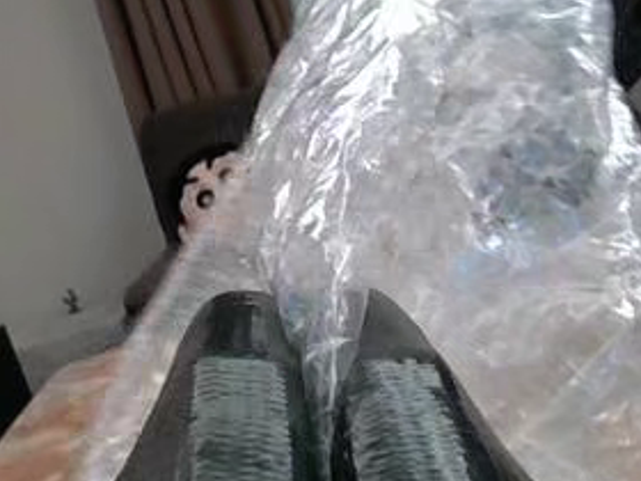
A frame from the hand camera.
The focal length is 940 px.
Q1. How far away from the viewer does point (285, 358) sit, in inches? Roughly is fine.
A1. 3 in.

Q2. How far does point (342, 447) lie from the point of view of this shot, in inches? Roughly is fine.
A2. 3 in.

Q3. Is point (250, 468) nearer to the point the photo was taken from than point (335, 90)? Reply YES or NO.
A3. YES.

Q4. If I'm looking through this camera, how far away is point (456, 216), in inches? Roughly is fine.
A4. 5 in.

